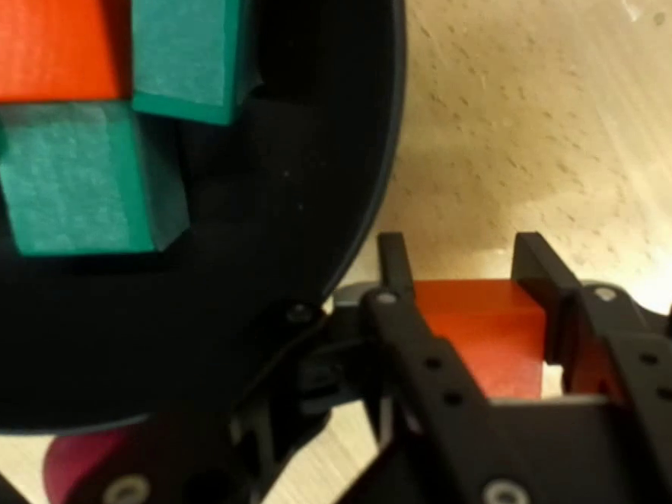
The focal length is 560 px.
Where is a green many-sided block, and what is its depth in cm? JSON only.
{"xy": [87, 154], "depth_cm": 13.9}
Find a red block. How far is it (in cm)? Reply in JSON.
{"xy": [33, 27], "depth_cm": 12.1}
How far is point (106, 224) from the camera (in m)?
0.145
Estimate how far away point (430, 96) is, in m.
0.179
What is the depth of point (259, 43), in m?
0.157
